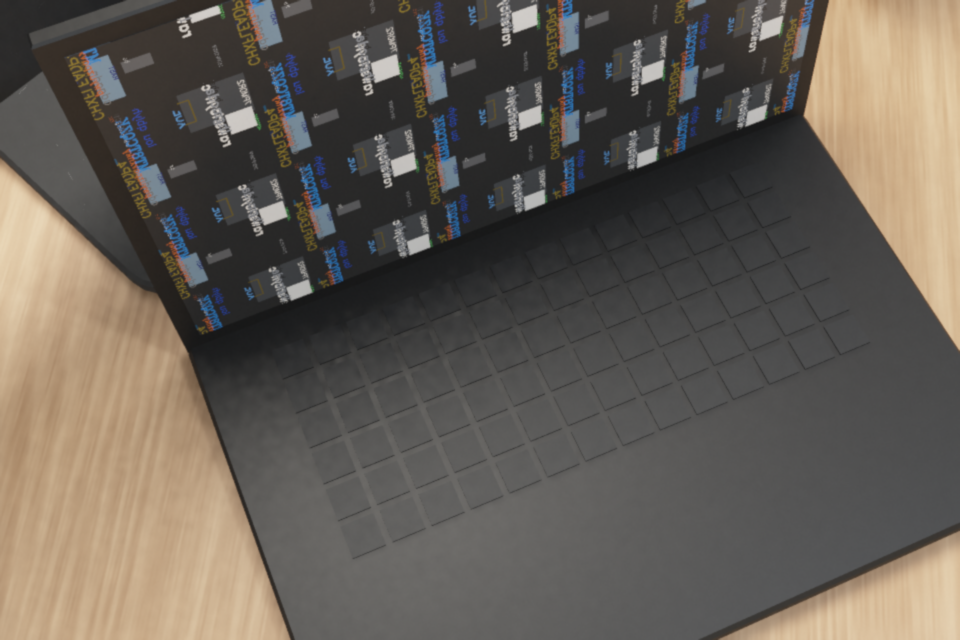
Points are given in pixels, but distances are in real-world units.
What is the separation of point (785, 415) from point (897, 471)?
0.055m

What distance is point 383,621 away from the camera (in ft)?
1.832

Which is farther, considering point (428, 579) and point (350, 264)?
point (350, 264)

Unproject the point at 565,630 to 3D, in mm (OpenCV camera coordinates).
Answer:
(37, 134, 554)

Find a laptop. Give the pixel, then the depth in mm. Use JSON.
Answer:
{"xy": [523, 306], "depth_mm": 623}

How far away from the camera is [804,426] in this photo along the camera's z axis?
59.3cm

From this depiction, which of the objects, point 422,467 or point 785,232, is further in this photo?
point 785,232

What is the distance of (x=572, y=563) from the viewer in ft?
1.862

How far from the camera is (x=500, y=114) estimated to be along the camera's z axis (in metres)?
0.572

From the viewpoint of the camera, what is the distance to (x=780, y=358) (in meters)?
0.607

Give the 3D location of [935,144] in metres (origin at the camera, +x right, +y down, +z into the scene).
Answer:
(0.239, -0.092, 0.674)

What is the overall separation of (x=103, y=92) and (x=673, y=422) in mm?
290

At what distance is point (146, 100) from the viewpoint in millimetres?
484

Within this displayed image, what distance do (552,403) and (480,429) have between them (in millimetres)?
36

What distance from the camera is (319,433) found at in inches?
23.50

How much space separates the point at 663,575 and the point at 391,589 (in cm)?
12.0

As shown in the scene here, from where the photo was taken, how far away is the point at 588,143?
2.019ft

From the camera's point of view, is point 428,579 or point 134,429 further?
point 134,429
